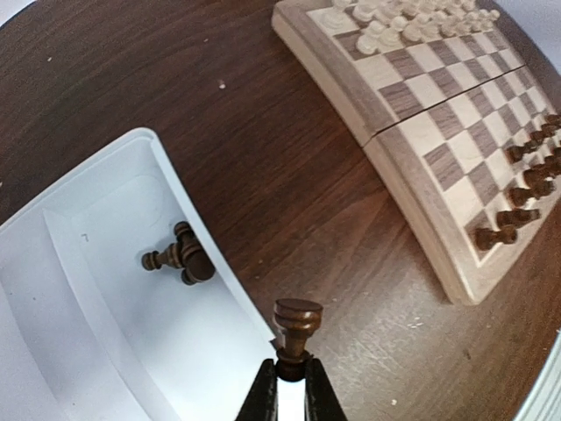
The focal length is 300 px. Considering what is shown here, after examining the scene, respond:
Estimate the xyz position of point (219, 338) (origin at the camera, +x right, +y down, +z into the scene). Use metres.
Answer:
(-0.042, 0.073, 0.166)

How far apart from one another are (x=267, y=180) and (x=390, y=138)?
0.291ft

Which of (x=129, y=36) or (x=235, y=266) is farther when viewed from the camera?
(x=129, y=36)

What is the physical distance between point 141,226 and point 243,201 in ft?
0.223

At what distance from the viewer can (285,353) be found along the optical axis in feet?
0.295

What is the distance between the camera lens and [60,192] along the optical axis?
13.4 centimetres

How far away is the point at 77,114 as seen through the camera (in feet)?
0.591

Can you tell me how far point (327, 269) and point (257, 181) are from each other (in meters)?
0.074

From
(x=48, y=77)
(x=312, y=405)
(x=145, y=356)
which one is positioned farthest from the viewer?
(x=48, y=77)

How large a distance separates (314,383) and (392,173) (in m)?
0.157

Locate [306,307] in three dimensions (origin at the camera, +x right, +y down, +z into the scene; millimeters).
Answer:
(6, 27, 89)

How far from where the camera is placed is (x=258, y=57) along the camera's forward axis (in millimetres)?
214

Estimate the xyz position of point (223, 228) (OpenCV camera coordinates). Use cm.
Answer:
(-4.1, 0.6, 18.4)

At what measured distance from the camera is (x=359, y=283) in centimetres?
19.1

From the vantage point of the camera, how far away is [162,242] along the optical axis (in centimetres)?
17.1

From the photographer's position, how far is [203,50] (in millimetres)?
208

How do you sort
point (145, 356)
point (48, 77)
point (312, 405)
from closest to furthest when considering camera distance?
point (312, 405)
point (145, 356)
point (48, 77)

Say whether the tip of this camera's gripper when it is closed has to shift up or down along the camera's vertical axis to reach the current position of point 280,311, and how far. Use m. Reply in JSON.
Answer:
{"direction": "up", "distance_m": 0.025}

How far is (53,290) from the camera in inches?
5.93

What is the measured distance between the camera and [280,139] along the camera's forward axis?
7.95 inches

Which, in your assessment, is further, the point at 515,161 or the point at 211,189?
the point at 515,161

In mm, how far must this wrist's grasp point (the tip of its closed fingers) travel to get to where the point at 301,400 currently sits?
98

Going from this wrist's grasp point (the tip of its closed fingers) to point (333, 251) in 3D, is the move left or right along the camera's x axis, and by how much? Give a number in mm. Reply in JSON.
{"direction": "right", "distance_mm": 29}

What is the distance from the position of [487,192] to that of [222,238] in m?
0.203

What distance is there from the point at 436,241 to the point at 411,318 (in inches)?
2.30

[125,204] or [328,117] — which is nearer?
[125,204]

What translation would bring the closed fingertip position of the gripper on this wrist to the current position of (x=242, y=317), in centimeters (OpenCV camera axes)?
(-2.9, 0.6, 7.8)
